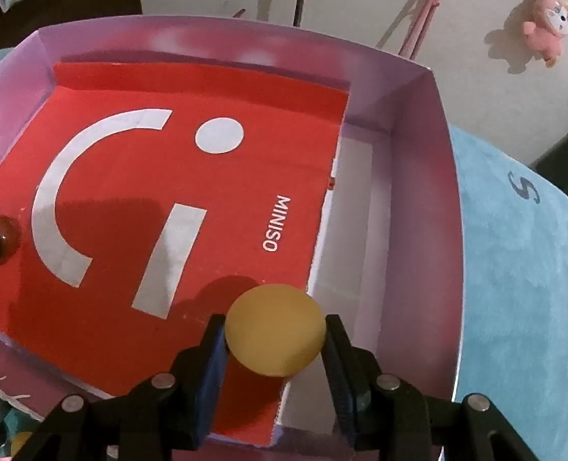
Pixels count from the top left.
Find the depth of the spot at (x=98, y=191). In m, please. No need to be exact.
Estimated at 0.17m.
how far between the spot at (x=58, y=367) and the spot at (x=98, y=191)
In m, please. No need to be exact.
About 0.11m, straight-line.
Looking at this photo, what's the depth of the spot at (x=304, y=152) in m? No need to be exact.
Roughly 0.19m.
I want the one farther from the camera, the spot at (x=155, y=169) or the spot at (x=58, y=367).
The spot at (x=155, y=169), by depth.
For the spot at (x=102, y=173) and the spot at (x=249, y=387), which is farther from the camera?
I'd go with the spot at (x=102, y=173).
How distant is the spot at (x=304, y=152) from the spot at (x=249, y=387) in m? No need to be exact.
I get 0.14m.
